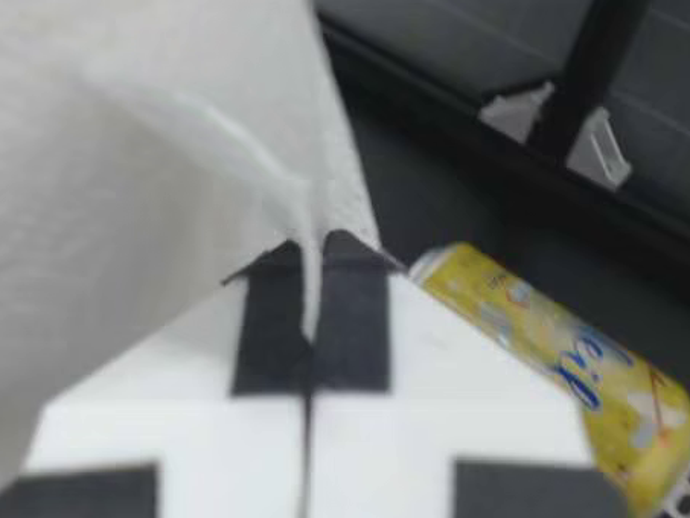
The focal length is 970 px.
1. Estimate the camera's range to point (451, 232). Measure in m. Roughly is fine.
around 0.49 m
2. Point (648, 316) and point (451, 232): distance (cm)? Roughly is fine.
around 10 cm
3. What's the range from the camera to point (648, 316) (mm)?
around 472 mm
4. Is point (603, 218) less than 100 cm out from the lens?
yes
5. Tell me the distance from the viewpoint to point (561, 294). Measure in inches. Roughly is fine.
around 18 in
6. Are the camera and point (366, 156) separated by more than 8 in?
yes
